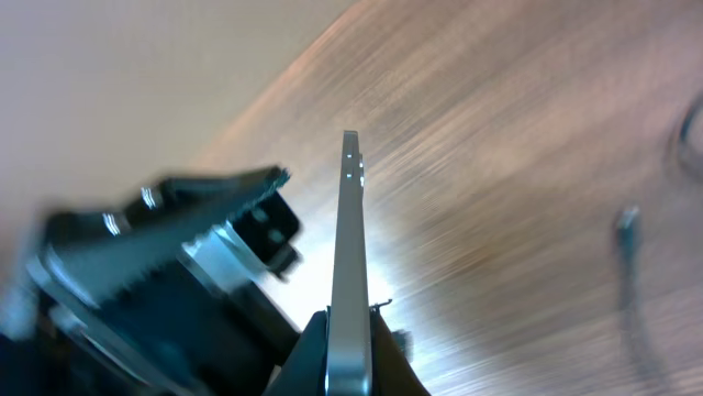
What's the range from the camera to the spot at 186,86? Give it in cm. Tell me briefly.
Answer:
The depth is 51.9cm.
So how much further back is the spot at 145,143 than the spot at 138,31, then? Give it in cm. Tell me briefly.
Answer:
Close to 15.7cm.
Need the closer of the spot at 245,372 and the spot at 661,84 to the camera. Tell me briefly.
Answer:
The spot at 245,372 is the nearer one.
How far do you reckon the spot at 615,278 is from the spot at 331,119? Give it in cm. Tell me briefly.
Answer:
They're about 35.5cm apart.
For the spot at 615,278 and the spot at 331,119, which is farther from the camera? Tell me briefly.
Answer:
Probably the spot at 331,119.
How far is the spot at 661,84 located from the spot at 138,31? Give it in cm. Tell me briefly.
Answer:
It comes to 53.6cm.
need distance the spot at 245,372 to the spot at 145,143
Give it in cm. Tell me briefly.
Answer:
52.4cm
